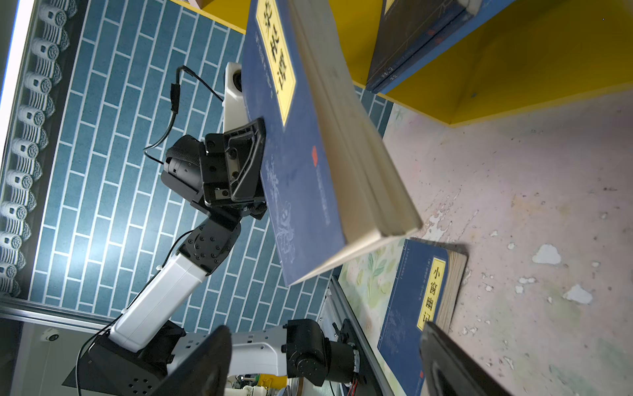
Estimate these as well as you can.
Give me the position of the book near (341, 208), taking the gripper's closed fingertip point as the reference, in inches along the camera axes (x right, y down, z forward).
(0.3, -2.0, -0.6)
